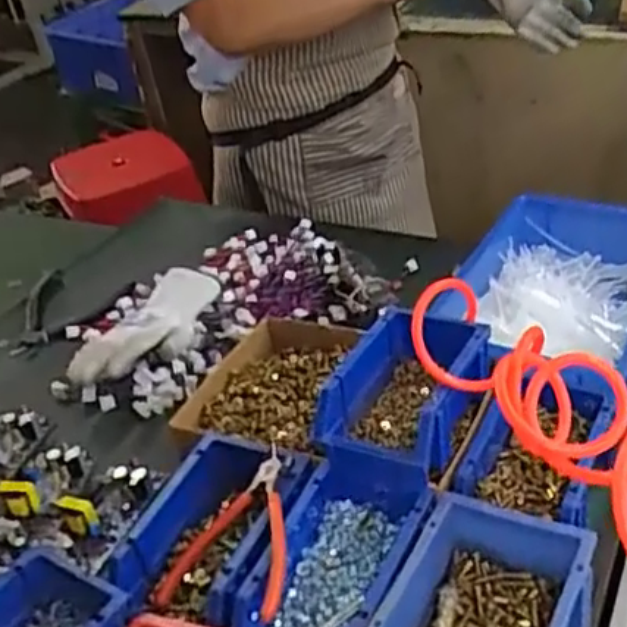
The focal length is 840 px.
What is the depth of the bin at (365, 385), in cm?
73.0
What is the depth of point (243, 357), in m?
0.801
